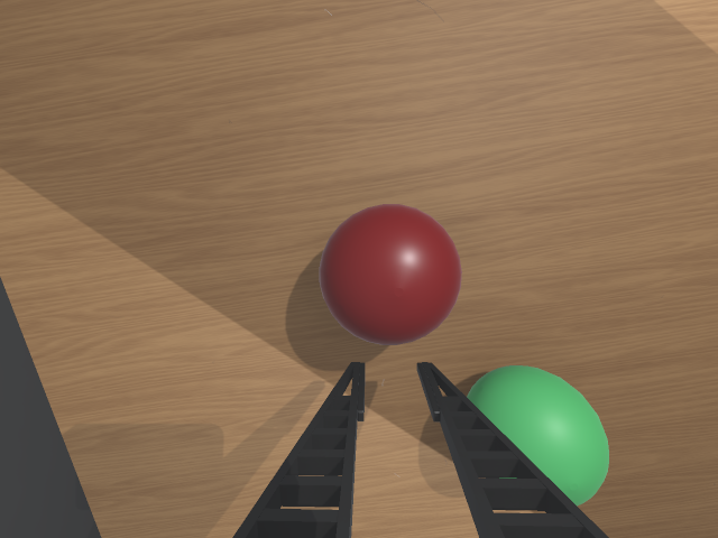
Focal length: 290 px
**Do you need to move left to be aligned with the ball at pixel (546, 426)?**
No

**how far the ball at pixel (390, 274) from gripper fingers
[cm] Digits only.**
5.5

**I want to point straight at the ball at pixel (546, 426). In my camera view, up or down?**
down

